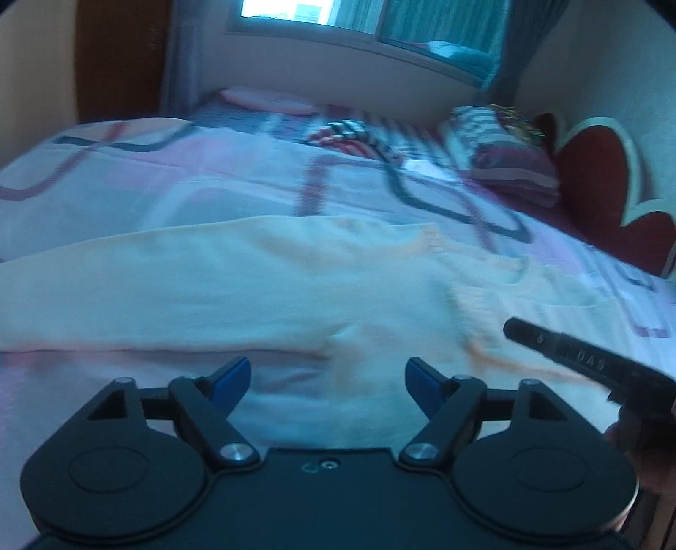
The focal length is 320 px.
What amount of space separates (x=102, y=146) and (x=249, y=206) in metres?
0.272

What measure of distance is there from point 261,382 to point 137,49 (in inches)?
84.78

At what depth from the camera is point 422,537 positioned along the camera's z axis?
1.50 inches

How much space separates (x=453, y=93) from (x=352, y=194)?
1.718 m

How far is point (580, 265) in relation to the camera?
411mm

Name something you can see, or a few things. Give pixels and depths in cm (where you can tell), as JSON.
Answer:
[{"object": "striped garment", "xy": [355, 136], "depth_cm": 81.9}, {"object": "pink pillow", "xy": [266, 100], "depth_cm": 136.4}, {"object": "patterned bedspread", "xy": [211, 182], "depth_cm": 32.0}, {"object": "cream knit sweater", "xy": [254, 288], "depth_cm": 23.4}, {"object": "red headboard", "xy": [600, 178]}]

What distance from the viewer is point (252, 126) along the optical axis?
45.43 inches

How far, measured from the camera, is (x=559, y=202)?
1185 mm

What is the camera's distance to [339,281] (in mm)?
254

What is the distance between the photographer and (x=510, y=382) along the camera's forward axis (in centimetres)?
21.9

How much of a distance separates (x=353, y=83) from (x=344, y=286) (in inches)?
68.25

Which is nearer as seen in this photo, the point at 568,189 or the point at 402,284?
the point at 402,284

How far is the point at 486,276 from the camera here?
31.4 cm

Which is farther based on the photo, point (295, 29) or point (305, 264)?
point (295, 29)

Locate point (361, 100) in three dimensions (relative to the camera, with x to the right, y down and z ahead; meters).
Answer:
(0.176, -1.084, 1.599)

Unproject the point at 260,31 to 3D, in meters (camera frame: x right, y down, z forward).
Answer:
(-0.396, -1.427, 1.301)

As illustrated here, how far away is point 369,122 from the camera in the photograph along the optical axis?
4.875 feet

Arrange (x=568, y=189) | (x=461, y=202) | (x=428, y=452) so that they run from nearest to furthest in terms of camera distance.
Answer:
(x=428, y=452) → (x=461, y=202) → (x=568, y=189)
